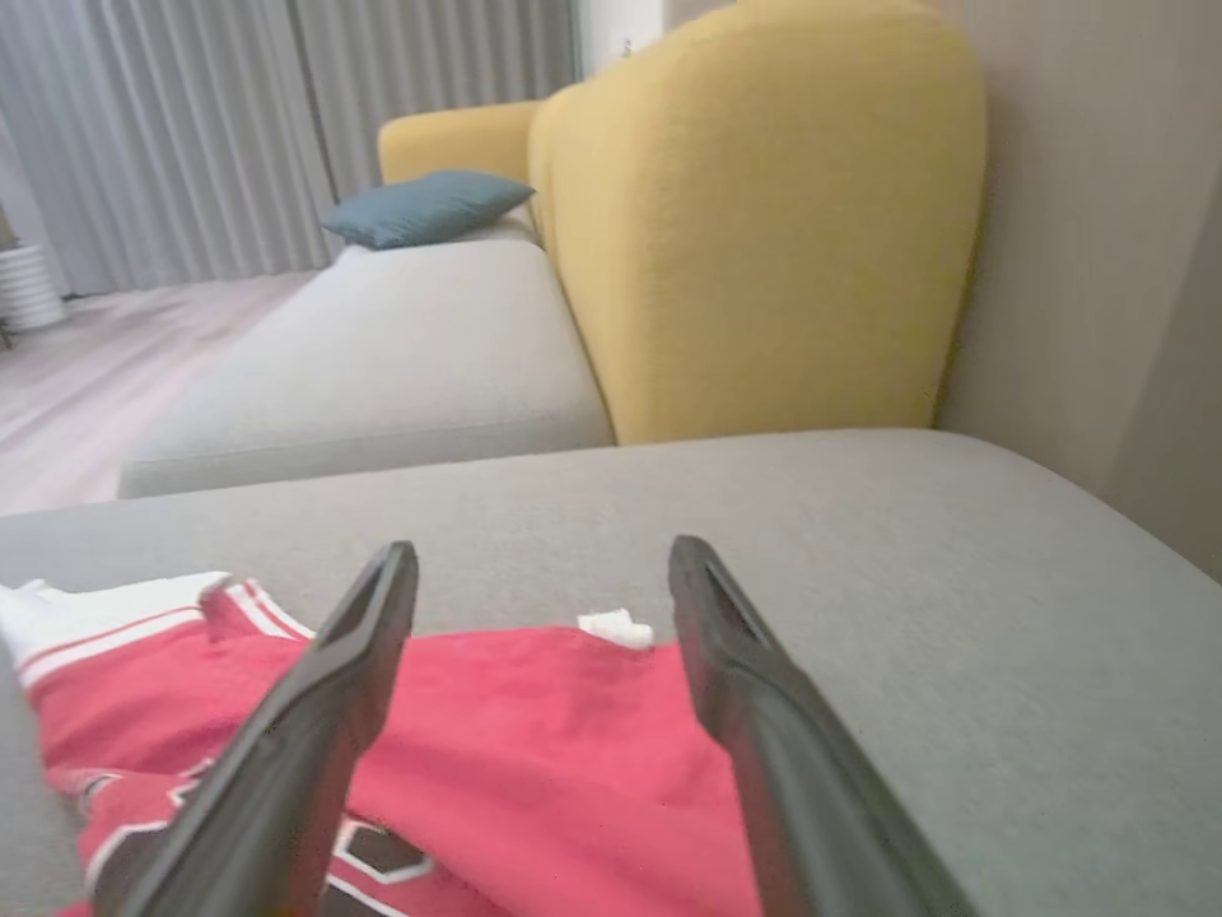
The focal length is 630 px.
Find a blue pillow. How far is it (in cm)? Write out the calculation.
Location: (416, 212)
Opposite edges: (336, 235), (522, 183)
Size in the image = √((522 − 336)² + (235 − 183)²) = 193 px
True size ≈ 54.0 cm
Distance from the camera = focal length × true size / size in the image = 630 × 54.0 / 193 = 176.3 cm
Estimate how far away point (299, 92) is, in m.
3.19
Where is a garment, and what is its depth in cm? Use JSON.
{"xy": [541, 774], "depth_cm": 19.7}
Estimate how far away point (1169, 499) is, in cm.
44.8
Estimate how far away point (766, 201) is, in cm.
50.5
